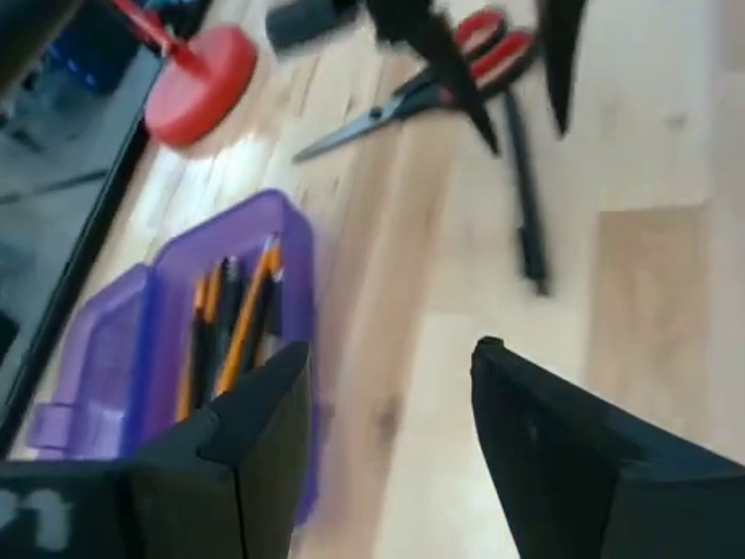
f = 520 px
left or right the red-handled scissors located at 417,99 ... right
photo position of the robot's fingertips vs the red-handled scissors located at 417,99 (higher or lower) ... lower
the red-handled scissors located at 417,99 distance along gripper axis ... 284 millimeters
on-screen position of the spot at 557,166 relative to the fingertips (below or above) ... above
